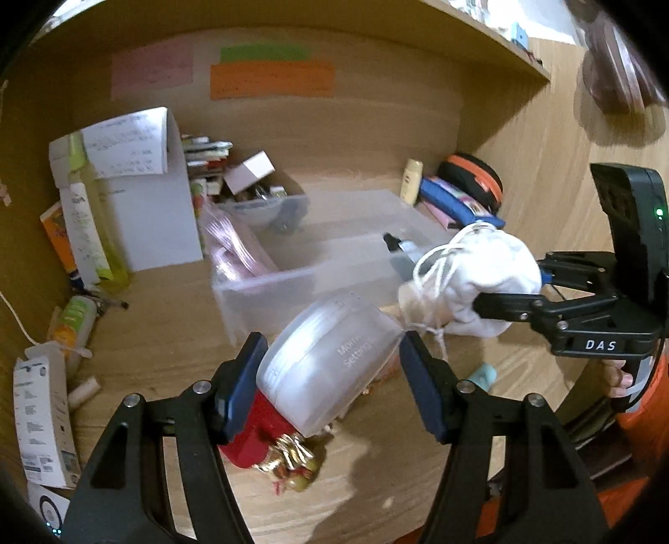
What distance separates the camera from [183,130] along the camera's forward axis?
0.314 meters

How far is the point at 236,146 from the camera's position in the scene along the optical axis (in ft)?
1.209

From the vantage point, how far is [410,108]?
42.8 cm

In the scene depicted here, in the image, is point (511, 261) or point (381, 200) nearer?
point (511, 261)

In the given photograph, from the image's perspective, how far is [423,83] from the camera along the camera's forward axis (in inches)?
15.67

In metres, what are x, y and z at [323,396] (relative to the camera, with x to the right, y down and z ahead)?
(-0.004, 0.043, 0.080)

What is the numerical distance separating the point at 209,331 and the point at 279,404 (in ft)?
0.611

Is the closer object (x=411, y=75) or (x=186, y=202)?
(x=186, y=202)

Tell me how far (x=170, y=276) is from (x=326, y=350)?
0.985 ft

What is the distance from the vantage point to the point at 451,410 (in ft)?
0.215

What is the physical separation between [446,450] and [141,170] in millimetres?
385

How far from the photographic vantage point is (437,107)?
440mm

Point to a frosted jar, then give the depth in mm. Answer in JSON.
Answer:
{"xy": [326, 364], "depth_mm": 84}

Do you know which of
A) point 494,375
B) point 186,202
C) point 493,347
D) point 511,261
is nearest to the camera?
point 511,261

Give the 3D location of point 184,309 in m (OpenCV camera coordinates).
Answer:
(-0.170, 0.044, 0.254)

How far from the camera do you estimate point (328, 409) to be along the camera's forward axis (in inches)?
3.22

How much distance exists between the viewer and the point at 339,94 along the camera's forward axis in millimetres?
374

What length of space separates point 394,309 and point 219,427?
0.245 m
